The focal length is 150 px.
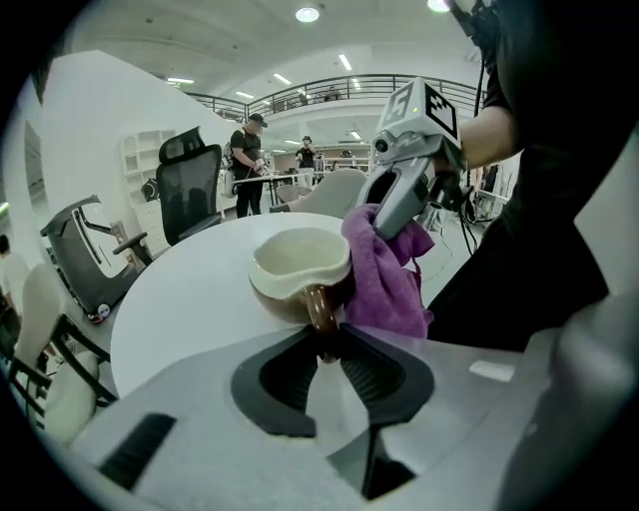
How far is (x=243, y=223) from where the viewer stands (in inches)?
14.97

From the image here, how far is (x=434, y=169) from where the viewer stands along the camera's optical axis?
134 mm

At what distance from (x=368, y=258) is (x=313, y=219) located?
0.304 meters

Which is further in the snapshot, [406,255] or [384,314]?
[406,255]

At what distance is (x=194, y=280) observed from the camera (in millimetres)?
194

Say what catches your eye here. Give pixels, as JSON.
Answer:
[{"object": "mug", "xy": [298, 267]}]

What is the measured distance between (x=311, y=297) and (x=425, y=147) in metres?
0.182

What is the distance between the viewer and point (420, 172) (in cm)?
12.5

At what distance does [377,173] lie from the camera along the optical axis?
0.183m

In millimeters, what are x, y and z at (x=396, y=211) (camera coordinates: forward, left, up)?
(137, -73, 42)

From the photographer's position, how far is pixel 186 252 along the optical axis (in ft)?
0.841

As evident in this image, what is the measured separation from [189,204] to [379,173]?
3.298 ft

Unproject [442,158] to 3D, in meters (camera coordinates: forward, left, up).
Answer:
(0.123, -0.132, 0.106)

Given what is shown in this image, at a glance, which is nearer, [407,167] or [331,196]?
[407,167]

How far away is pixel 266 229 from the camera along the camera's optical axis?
1.139 ft

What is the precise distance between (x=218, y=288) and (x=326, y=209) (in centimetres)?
64.9

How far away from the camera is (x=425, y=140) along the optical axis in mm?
117

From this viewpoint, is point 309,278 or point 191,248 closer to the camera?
point 309,278
